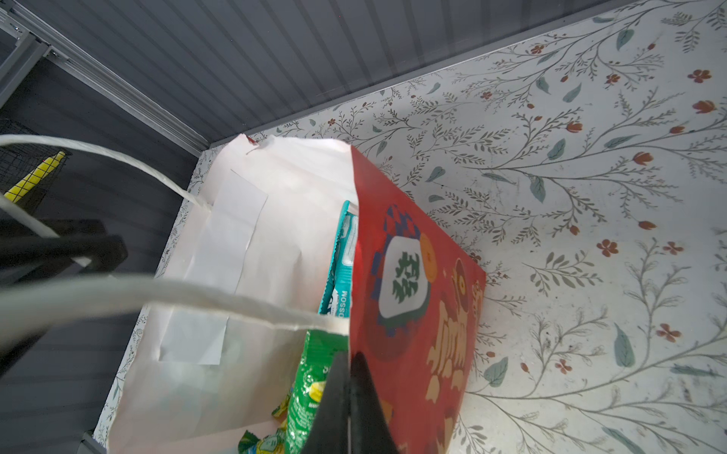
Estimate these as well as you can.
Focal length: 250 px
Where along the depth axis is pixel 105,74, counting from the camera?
62.4 cm.
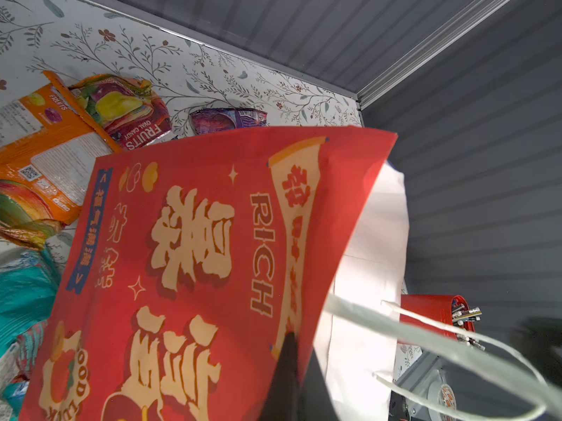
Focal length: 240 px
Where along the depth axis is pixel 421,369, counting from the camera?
58.1 cm.
